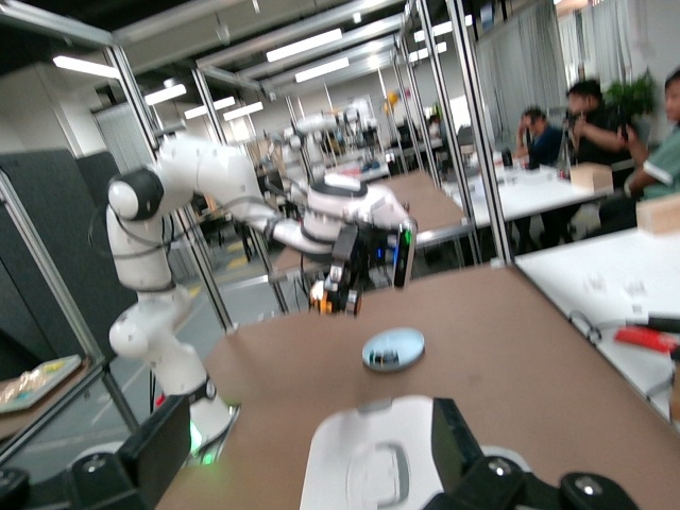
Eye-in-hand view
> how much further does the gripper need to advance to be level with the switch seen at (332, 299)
42.5 centimeters.
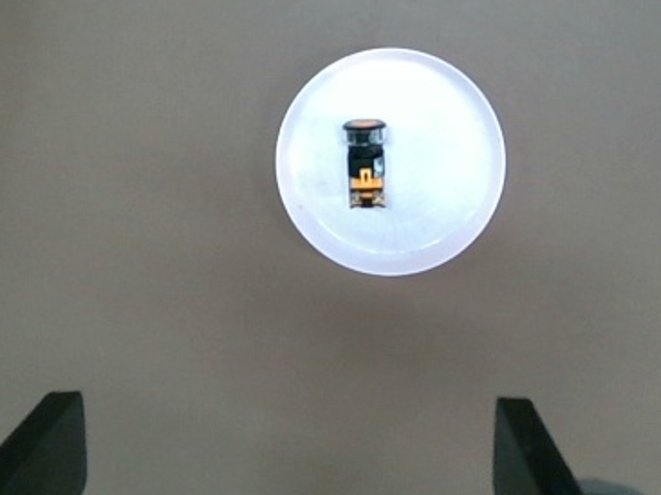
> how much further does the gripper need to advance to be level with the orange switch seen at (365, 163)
38.7 centimeters.
